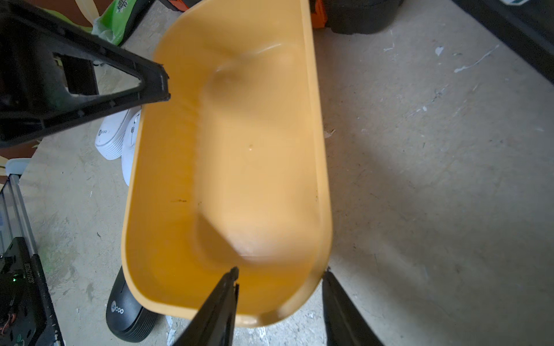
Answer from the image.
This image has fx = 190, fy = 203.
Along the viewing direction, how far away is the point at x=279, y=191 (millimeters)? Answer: 177 millimeters
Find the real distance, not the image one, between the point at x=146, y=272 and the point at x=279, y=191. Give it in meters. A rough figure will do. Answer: 0.12 meters
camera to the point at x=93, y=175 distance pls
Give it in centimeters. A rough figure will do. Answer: 32 centimeters
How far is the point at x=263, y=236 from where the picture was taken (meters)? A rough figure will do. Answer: 0.17 meters
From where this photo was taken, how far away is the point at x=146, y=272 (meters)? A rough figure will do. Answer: 0.15 meters
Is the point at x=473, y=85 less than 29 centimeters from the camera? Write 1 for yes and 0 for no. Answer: 1
